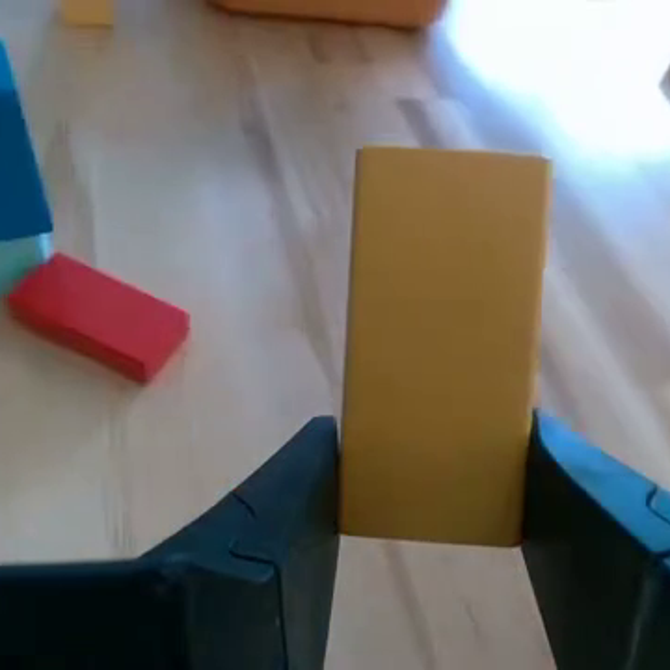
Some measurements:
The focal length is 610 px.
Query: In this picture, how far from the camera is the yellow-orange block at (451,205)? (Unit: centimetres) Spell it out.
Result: nine centimetres
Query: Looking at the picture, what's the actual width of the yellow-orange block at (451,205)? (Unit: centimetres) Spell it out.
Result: three centimetres
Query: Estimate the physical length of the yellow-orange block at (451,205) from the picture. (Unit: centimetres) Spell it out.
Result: six centimetres
